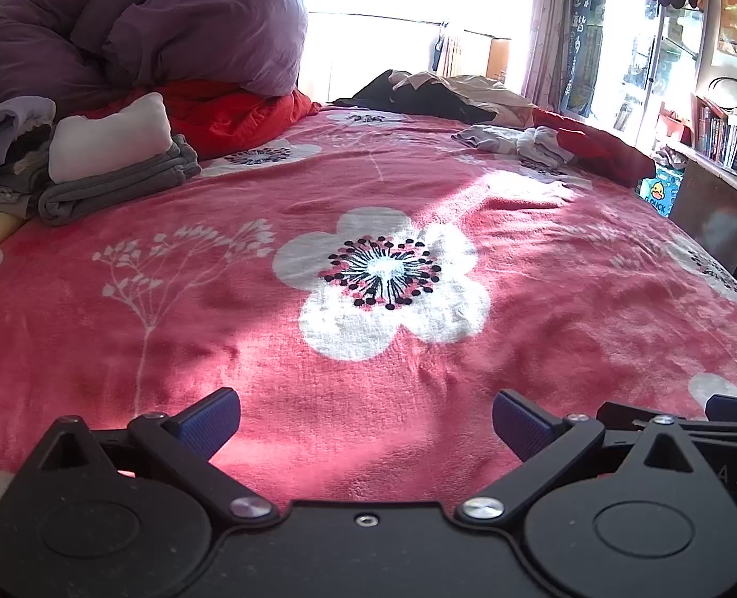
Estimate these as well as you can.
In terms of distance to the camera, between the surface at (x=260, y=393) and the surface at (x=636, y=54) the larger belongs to the surface at (x=636, y=54).
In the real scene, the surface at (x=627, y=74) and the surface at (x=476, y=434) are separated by 85in, point to point.
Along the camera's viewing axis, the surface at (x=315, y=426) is 9in out.
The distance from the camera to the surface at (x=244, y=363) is 11in.
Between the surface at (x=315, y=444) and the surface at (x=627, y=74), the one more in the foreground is the surface at (x=315, y=444).
